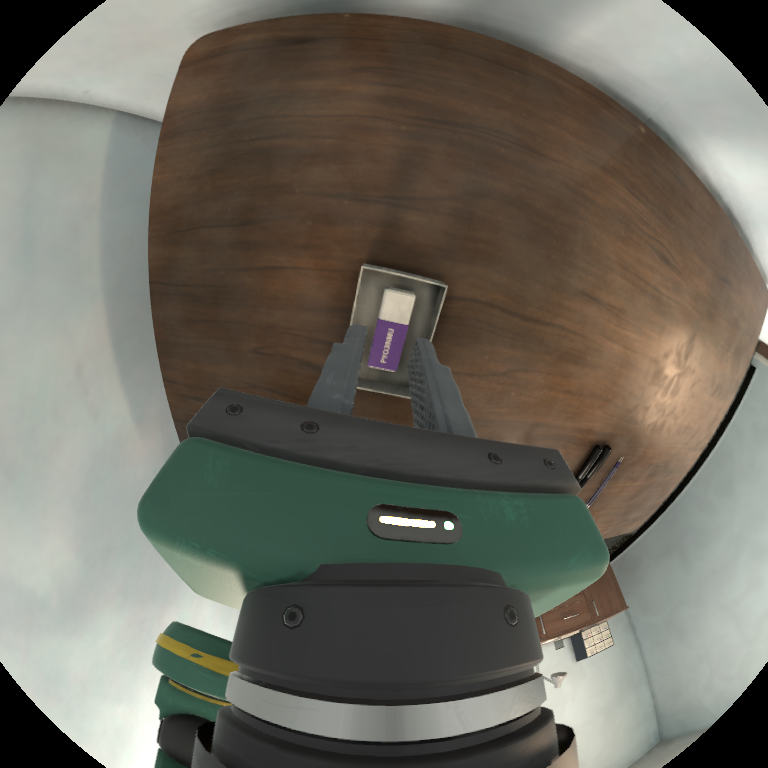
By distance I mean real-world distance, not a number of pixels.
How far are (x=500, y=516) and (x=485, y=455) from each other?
0.021 metres

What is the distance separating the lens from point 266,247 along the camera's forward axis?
18.2 centimetres

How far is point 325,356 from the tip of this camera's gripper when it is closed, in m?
0.065

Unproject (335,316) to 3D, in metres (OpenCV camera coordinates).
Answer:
(-0.037, -0.051, 0.210)

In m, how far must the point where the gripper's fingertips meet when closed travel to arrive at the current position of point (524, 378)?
0.133

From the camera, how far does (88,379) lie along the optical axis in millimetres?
291

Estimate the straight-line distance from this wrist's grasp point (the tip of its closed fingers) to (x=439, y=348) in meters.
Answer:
0.056

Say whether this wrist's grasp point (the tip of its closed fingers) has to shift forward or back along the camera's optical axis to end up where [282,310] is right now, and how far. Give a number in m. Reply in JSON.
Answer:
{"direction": "forward", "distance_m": 0.023}

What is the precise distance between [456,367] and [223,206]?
0.747ft

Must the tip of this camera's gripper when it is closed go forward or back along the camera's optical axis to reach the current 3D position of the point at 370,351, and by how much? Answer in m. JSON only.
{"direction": "forward", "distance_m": 0.026}

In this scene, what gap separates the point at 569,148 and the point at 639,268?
126 mm

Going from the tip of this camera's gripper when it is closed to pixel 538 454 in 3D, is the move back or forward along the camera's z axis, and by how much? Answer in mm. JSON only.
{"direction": "back", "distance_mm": 105}

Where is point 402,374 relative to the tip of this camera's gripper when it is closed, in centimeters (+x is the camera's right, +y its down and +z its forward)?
(1.3, 1.5, 4.8)

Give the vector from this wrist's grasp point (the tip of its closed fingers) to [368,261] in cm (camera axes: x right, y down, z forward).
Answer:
(-1.3, -6.3, 0.5)

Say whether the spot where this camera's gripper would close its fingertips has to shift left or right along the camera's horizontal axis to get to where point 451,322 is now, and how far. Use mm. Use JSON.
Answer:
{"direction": "right", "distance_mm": 49}

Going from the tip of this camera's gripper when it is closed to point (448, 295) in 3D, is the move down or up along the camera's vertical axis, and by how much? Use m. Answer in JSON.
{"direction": "up", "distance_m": 0.042}

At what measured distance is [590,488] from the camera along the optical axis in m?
0.320

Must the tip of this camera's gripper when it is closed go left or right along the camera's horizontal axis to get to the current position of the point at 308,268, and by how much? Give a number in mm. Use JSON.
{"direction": "left", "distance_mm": 57}

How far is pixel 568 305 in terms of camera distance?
0.650 ft

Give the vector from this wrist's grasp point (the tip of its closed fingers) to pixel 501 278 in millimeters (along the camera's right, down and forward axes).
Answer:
(85, -56, 7)
